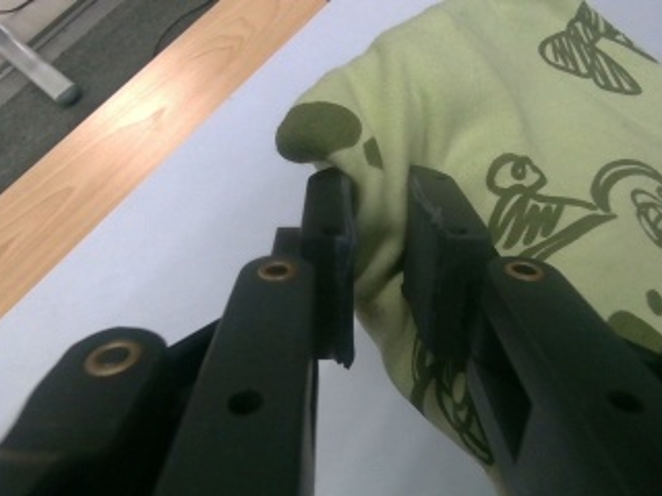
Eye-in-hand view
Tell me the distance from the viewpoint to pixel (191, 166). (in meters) approximately 0.279 m
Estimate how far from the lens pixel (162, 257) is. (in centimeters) approximately 25.6 cm
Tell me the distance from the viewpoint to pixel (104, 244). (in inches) approximately 10.5 in
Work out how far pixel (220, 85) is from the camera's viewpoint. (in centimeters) approximately 33.3 cm
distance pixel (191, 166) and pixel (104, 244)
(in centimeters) approximately 6.8 cm
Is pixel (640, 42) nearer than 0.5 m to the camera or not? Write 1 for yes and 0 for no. 1
